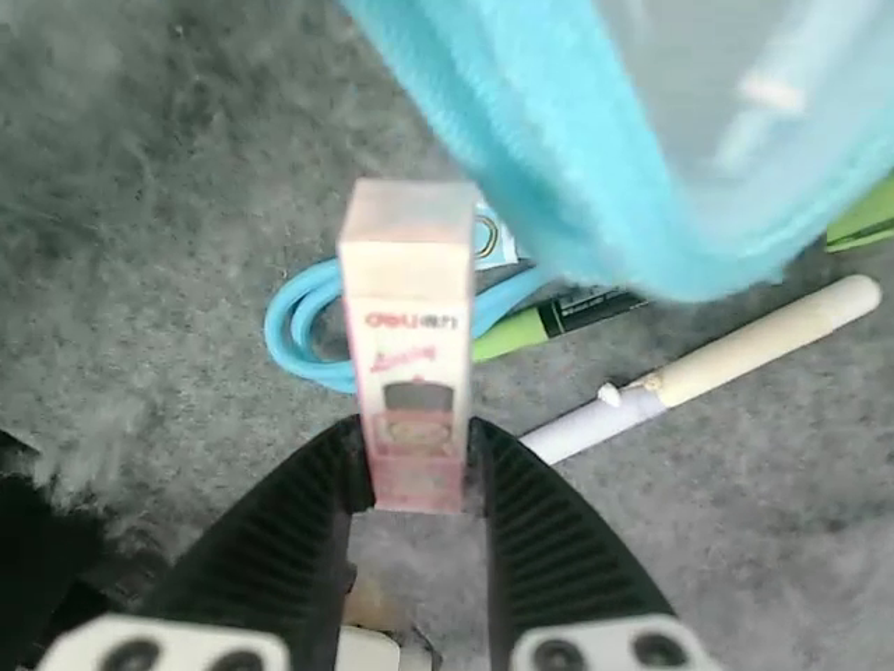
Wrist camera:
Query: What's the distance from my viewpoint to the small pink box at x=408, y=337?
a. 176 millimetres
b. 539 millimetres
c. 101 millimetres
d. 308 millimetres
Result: c
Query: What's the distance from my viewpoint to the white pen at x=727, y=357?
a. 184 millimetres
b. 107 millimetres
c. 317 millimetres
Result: a
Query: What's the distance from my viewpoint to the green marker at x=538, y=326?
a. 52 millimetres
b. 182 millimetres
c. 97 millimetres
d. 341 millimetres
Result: b
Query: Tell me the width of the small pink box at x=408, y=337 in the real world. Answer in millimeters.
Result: 20 millimetres
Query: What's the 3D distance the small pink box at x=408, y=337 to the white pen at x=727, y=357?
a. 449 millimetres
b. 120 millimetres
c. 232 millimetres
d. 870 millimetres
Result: b
